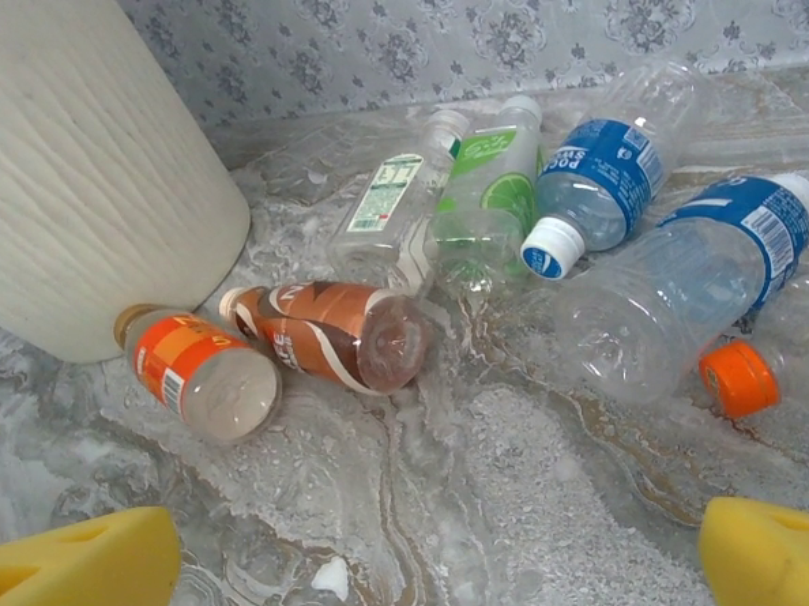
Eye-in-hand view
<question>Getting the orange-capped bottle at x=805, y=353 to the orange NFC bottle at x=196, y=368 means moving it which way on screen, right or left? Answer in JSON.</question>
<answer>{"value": "left"}</answer>
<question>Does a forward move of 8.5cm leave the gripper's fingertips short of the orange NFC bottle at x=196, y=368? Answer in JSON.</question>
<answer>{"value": true}</answer>
